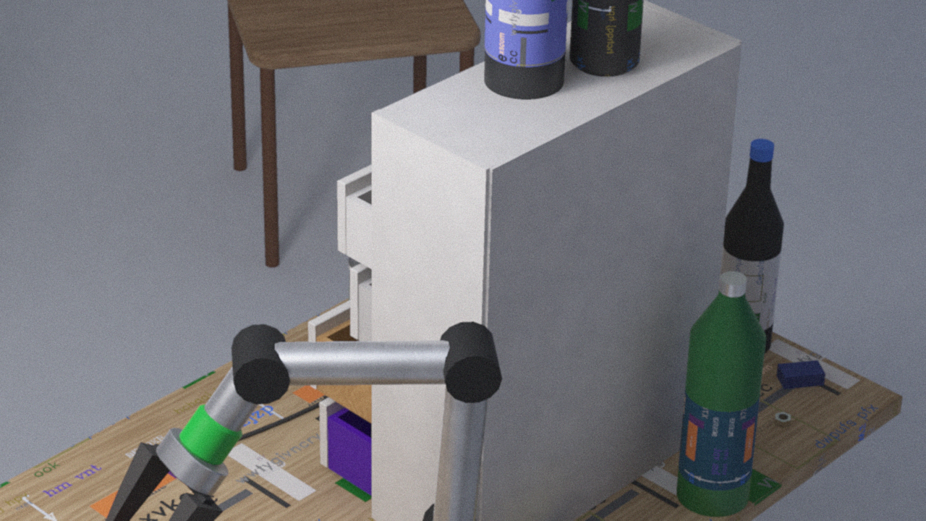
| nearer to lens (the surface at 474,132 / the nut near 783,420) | surface at 474,132 |
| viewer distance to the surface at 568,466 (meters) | 2.76 |
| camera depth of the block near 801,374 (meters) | 3.04 |
